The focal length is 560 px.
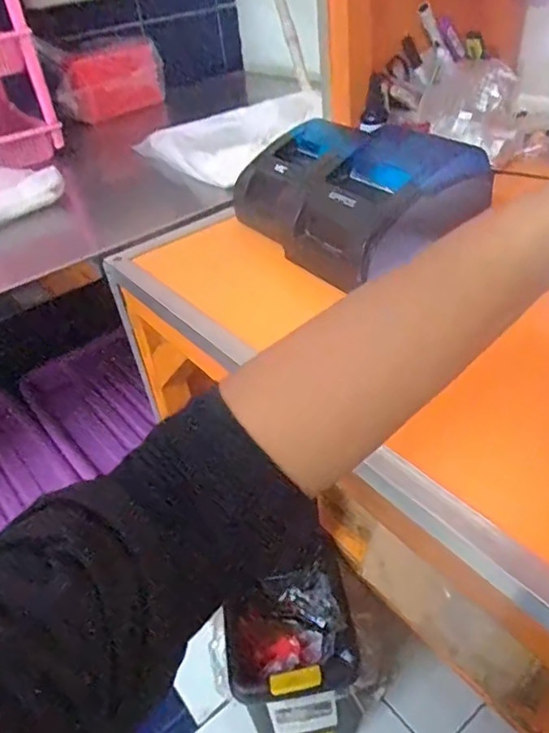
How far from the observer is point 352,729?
0.999 metres

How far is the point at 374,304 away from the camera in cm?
26.1

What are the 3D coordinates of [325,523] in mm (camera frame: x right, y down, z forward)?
(86, 268, 959)

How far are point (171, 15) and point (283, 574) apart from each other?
4.211 feet

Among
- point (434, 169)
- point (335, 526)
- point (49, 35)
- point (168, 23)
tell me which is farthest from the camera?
point (168, 23)

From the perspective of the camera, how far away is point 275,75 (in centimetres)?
158.6

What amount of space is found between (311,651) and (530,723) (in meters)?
0.308

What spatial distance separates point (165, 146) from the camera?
0.913 m

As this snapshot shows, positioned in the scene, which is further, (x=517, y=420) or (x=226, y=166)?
(x=226, y=166)

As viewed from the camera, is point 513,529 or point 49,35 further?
point 49,35

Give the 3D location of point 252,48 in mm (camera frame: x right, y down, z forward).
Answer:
(-58, -864, 1530)

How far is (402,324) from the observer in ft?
0.860

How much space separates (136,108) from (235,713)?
129.2 cm

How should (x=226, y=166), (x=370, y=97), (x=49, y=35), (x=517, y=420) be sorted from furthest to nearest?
(x=49, y=35)
(x=226, y=166)
(x=370, y=97)
(x=517, y=420)

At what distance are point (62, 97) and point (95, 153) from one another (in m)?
0.128

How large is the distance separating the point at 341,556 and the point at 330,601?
0.273 ft

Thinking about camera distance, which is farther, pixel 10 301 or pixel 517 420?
pixel 10 301

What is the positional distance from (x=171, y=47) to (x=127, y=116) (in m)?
0.222

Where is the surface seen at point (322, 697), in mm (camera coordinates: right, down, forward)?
(72, 495, 843)

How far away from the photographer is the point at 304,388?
265 mm

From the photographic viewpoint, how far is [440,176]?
51.8 centimetres

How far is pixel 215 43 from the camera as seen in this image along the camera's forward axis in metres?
1.456

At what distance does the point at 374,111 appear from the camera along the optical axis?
742 millimetres
